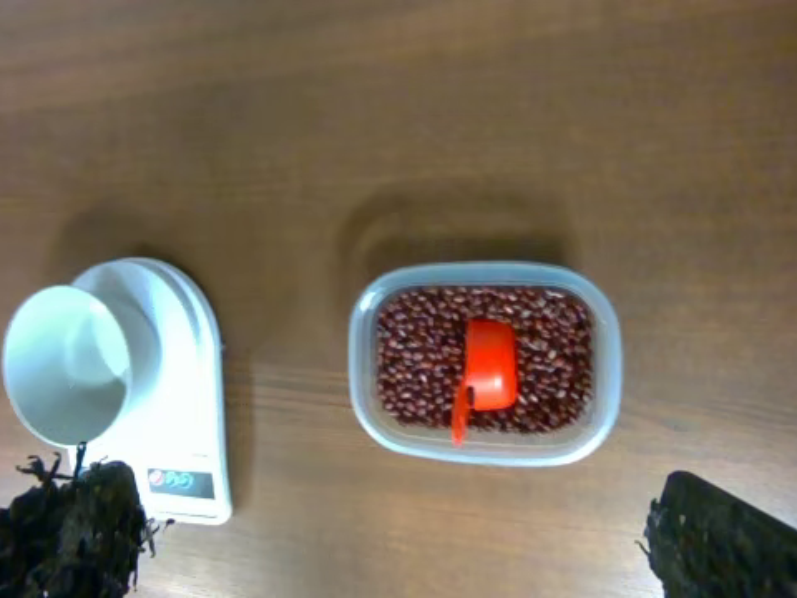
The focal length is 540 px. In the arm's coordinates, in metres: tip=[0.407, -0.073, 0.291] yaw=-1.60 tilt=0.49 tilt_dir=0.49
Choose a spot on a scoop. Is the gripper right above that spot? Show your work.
Scoop: pixel (487, 384)
Spot straight below the gripper: (508, 354)
Gap right in the image ≈ -0.012 m
Gap up in the image ≈ -0.018 m
Image right, in the arm's axes = (cos(yaw), sin(yaw)) = (cos(-1.60), sin(-1.60)) = (-0.029, -1.000)
Image up, in the arm's axes = (-sin(yaw), cos(yaw)) = (1.000, -0.029)
Move = gap right * image right + gap up * image up = -0.012 * (-0.029, -1.000) + (-0.018) * (1.000, -0.029) = (-0.018, 0.013) m
Target = tip + move = (0.407, -0.073) + (-0.018, 0.013) = (0.389, -0.060) m
Distance to move = sqrt((-0.018)^2 + 0.013^2) = 0.022 m
Lined up (within 0.02 m)? 0.022 >= 0.02, so no
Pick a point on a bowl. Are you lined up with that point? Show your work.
Bowl: pixel (558, 447)
Spot straight below the gripper: (508, 354)
Gap right in the image ≈ 0.030 m
Gap up in the image ≈ -0.053 m
Image right, in the arm's axes = (cos(yaw), sin(yaw)) = (cos(-1.60), sin(-1.60)) = (-0.029, -1.000)
Image up, in the arm's axes = (-sin(yaw), cos(yaw)) = (1.000, -0.029)
Move = gap right * image right + gap up * image up = 0.030 * (-0.029, -1.000) + (-0.053) * (1.000, -0.029) = (-0.054, -0.028) m
Target = tip + move = (0.407, -0.073) + (-0.054, -0.028) = (0.353, -0.101) m
Distance to move = sqrt((-0.054)^2 + (-0.028)^2) = 0.061 m
Lined up (within 0.02 m)? 0.061 >= 0.02, so no
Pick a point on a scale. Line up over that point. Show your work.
Scale: pixel (166, 437)
Spot straight below the gripper: (508, 354)
Gap right in the image ≈ -0.280 m
Gap up in the image ≈ -0.083 m
Image right, in the arm's axes = (cos(yaw), sin(yaw)) = (cos(-1.60), sin(-1.60)) = (-0.029, -1.000)
Image up, in the arm's axes = (-sin(yaw), cos(yaw)) = (1.000, -0.029)
Move = gap right * image right + gap up * image up = -0.280 * (-0.029, -1.000) + (-0.083) * (1.000, -0.029) = (-0.075, 0.282) m
Target = tip + move = (0.407, -0.073) + (-0.075, 0.282) = (0.332, 0.209) m
Distance to move = sqrt((-0.075)^2 + 0.282^2) = 0.292 m
Lined up before moving (within 0.02 m)? 0.292 >= 0.02, so no
